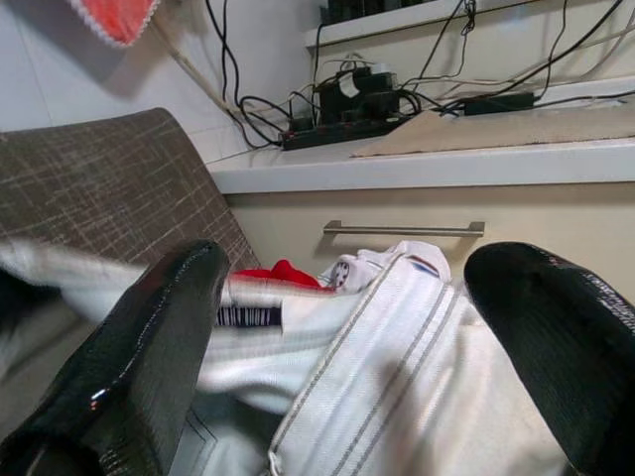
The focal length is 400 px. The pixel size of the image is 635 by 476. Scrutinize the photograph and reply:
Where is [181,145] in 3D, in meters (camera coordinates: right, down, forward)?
(-0.181, -0.118, 0.533)

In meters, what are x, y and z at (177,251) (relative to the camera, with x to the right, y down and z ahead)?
(-0.030, 0.004, 0.087)

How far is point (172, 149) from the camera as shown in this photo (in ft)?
1.705

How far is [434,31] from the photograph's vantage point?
2.729 ft

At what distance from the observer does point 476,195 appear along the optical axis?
44.7 centimetres

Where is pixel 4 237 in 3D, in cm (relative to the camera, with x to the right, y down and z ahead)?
(-26.4, 0.3, 33.9)

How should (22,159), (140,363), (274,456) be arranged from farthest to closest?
(22,159) → (274,456) → (140,363)

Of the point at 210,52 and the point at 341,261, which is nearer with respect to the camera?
the point at 341,261

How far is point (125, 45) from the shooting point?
0.446 m

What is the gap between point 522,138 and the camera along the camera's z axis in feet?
1.516

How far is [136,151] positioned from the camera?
0.480 meters

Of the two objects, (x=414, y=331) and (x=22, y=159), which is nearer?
(x=414, y=331)

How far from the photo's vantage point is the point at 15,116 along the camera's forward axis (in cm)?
41.3

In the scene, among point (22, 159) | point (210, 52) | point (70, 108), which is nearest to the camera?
point (22, 159)

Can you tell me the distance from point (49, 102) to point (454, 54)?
2.417 feet

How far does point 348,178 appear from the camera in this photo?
495mm

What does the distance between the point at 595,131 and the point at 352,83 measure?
0.497m

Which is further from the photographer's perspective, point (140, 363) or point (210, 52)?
point (210, 52)

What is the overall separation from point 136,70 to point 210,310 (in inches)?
22.30

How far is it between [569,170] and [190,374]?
16.83 inches

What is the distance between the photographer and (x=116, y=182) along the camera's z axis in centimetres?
44.5

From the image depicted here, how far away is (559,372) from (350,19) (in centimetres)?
100.6
